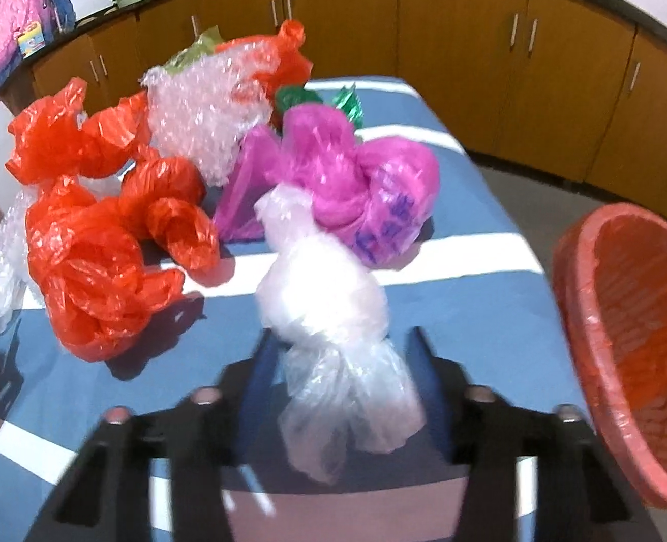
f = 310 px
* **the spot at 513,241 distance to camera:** 0.176 m
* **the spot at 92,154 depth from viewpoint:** 0.159 m
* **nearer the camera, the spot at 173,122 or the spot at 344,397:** The spot at 344,397
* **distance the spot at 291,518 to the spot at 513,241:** 0.196 m
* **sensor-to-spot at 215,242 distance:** 0.162 m
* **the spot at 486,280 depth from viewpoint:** 0.162 m
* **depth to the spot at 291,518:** 0.100 m
